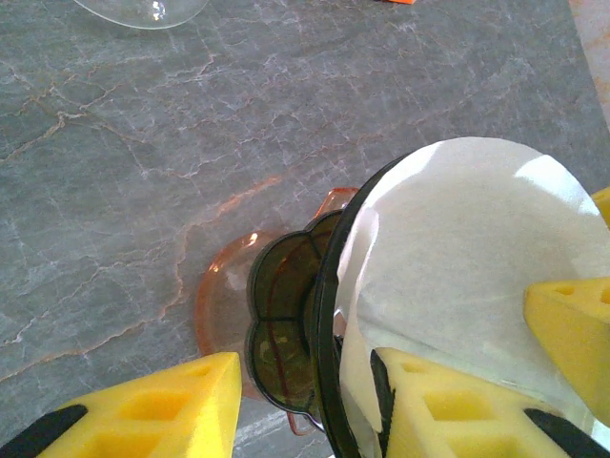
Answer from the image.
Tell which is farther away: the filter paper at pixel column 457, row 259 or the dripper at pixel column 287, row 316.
the dripper
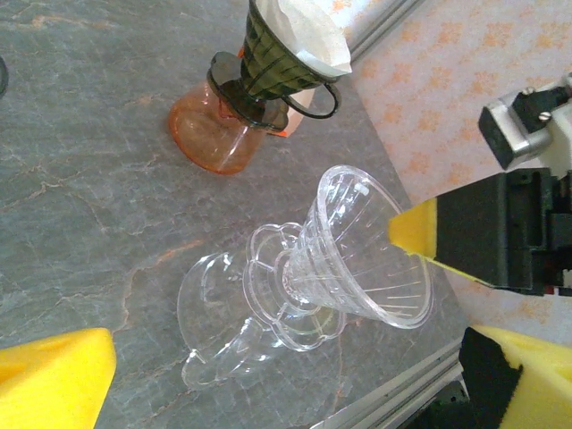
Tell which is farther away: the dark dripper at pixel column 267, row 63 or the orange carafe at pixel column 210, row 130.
the orange carafe
